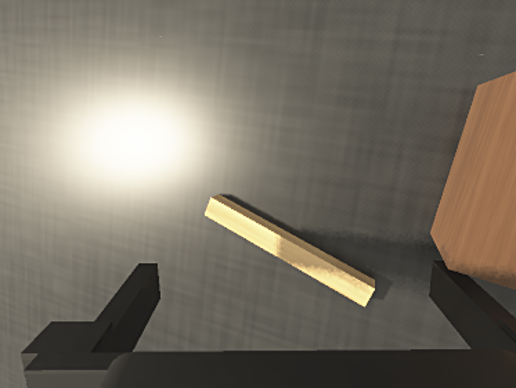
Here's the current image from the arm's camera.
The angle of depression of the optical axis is 66°.
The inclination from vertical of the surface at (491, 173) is 90°.
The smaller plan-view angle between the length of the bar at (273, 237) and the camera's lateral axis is 23°.
